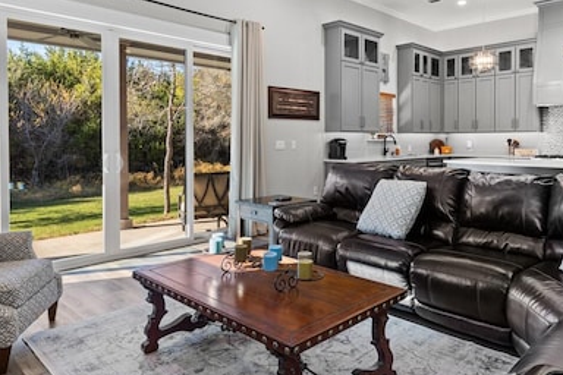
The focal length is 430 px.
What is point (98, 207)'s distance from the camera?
434 centimetres

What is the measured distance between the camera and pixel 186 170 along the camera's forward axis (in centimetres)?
494

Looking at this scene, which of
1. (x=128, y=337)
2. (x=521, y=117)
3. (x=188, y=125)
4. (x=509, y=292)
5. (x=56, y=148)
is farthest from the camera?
(x=521, y=117)

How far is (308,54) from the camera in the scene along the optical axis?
5.74 meters

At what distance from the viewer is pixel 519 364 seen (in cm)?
156

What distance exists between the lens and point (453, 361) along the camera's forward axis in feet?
7.84

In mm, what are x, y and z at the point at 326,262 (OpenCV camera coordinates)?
(345, 558, 3313)

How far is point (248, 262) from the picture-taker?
2676mm

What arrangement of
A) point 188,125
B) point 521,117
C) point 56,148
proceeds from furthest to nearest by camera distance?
point 521,117, point 188,125, point 56,148

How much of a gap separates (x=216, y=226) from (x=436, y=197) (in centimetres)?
288

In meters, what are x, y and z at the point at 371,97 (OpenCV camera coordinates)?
(1.39, -1.39, 6.41)

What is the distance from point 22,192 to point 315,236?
8.52 ft

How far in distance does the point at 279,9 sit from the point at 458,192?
3.43 m

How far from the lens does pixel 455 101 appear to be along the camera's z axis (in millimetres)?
7825

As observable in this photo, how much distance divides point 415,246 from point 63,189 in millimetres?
3199

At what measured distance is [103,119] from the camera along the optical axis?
13.8 feet

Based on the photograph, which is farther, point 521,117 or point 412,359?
point 521,117

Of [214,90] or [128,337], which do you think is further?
[214,90]

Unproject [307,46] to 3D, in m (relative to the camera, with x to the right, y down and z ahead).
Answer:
(0.36, -1.95, 5.72)

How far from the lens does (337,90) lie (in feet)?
19.5

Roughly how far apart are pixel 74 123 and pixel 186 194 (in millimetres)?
1410

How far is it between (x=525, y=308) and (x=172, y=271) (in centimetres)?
190

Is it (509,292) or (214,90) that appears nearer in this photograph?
(509,292)
